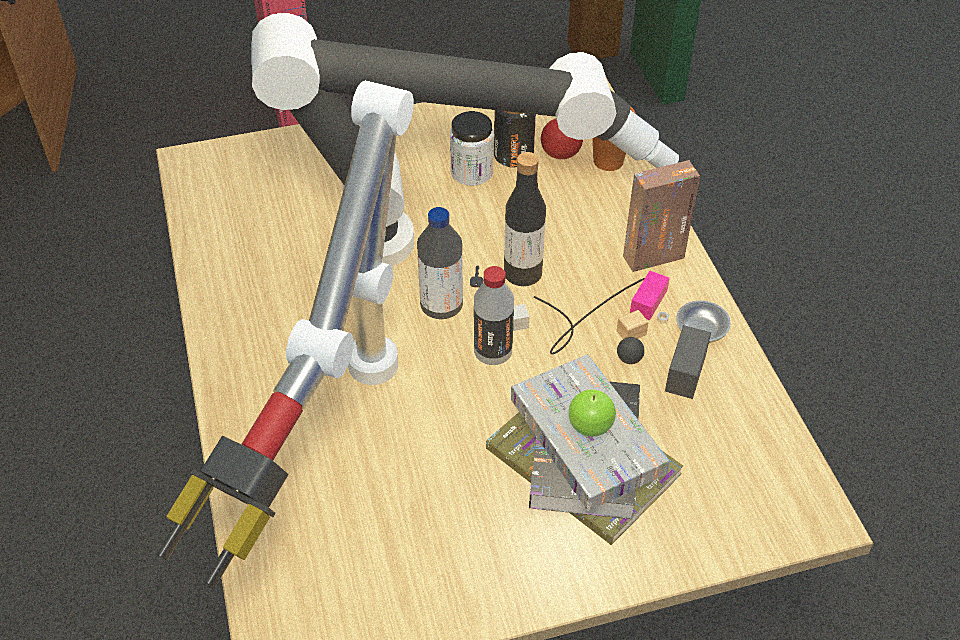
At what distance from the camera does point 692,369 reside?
1.623m

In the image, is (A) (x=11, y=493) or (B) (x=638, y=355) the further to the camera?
(A) (x=11, y=493)

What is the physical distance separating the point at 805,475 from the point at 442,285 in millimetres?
570

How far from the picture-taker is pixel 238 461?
4.205 ft

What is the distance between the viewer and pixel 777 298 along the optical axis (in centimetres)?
266.6

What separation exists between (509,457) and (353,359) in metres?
0.269

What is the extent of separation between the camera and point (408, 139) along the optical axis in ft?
6.652

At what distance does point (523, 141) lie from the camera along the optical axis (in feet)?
6.341

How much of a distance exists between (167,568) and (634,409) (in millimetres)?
1076

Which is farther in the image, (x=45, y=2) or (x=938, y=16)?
(x=938, y=16)

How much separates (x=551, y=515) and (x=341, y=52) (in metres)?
0.679

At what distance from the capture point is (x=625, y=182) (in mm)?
1956

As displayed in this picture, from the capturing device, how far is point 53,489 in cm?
232.4

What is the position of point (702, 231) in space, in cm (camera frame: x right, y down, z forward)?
(53.4, -21.3, 280.9)

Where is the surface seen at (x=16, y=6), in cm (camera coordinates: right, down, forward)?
(-107.4, -72.6, 271.0)

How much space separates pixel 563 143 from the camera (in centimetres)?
194.7

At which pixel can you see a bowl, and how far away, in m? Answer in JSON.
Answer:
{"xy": [704, 318], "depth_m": 1.752}

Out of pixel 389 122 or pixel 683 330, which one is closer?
pixel 389 122

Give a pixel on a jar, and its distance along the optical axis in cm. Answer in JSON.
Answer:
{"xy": [471, 148], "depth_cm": 188.1}
